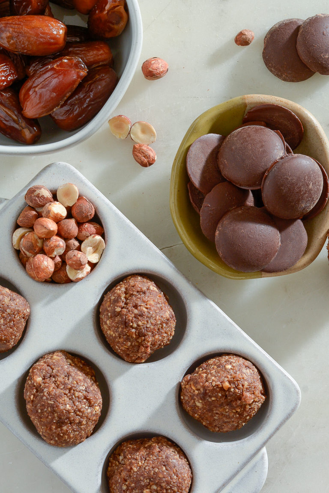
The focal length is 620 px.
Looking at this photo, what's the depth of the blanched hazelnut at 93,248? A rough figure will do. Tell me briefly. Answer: 44 cm, roughly.
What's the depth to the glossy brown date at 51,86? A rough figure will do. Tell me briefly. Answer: Close to 41 cm.
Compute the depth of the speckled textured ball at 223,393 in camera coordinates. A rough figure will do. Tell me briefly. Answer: Around 42 cm.
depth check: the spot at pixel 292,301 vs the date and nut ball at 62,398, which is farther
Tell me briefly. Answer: I think the spot at pixel 292,301.
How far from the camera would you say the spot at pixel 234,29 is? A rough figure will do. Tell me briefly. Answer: Roughly 49 cm.
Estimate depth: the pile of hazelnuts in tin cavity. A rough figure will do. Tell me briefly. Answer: Depth: 44 cm.
